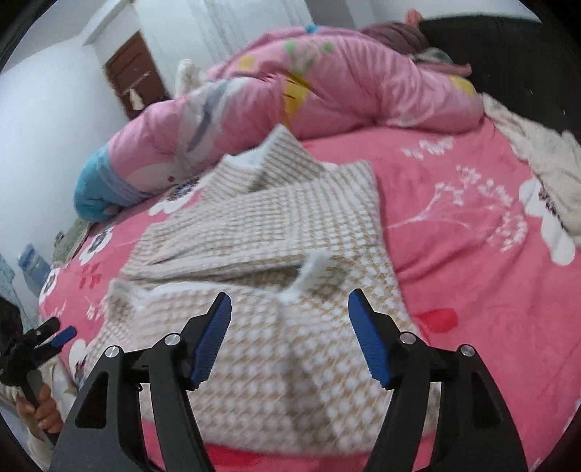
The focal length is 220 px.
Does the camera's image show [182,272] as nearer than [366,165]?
Yes

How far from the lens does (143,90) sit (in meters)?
1.80

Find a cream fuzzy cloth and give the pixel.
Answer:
(545, 163)

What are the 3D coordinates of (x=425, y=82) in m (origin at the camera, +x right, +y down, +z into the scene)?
(0.336, -0.385, 0.370)

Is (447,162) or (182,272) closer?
(182,272)

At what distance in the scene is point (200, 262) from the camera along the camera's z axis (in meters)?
0.28

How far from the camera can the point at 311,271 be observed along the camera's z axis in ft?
0.71

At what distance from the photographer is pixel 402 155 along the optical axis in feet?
1.28

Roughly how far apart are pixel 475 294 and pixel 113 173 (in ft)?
3.05

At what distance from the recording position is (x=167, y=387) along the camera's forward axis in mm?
45

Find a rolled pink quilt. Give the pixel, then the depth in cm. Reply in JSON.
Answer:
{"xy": [309, 94], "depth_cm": 48.5}

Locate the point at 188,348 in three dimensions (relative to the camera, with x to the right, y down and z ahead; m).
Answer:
(-0.033, 0.036, 0.063)

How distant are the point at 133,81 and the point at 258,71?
2631 mm

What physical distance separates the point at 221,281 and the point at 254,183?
201 mm

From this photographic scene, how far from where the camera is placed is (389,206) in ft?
0.98

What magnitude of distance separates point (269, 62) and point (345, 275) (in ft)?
1.75

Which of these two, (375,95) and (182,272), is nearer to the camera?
(182,272)

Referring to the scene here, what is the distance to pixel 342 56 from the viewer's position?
1.319 feet

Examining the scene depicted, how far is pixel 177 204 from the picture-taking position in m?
0.56
